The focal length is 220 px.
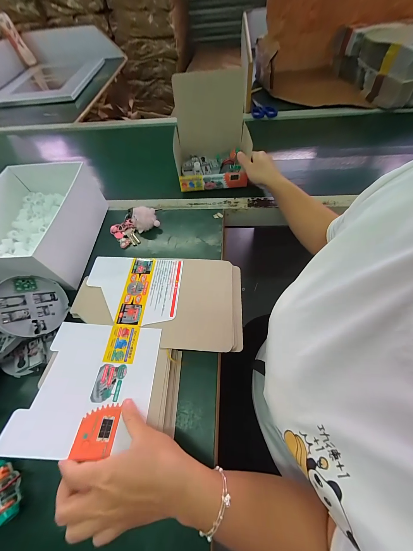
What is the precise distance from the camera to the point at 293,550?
0.21 meters

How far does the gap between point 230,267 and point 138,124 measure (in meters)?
0.71

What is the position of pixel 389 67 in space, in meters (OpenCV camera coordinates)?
(0.568, -0.647, 0.671)

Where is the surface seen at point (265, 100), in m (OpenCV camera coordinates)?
(0.217, -0.644, 0.795)

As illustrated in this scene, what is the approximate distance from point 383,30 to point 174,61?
1.58 meters

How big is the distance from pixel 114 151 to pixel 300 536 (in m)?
1.16

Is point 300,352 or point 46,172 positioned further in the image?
point 46,172

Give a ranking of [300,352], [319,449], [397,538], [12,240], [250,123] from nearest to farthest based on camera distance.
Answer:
[397,538]
[319,449]
[300,352]
[12,240]
[250,123]

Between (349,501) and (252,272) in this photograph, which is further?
(252,272)

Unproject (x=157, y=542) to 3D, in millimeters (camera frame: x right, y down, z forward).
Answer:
(-59, 324, 262)

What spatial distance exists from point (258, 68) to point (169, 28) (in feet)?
4.60

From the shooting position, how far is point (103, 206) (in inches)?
21.93

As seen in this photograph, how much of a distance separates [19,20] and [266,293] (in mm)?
2644

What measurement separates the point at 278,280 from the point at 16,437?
1.25 metres

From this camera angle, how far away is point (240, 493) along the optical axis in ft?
0.74

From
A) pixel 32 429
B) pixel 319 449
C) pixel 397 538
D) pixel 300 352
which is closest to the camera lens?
pixel 397 538

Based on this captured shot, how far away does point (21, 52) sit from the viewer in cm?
121.0

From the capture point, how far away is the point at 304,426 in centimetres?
19.6

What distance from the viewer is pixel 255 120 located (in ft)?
2.39

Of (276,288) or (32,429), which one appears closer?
(32,429)

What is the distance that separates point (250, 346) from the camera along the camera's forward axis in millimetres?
508

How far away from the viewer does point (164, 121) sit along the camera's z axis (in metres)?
0.77

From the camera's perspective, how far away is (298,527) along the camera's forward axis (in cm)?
21.9
